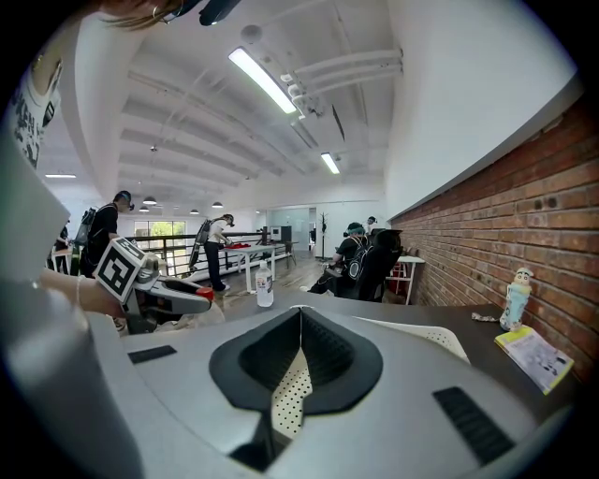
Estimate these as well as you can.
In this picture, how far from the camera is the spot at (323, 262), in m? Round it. approx. 4.84 m
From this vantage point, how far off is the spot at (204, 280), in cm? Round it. approx. 302 cm
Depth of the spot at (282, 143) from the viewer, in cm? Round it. approx. 352 cm
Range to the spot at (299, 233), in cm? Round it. approx. 535 cm
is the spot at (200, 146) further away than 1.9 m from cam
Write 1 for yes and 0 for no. 1
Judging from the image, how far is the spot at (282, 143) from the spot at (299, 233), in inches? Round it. approx. 123 in
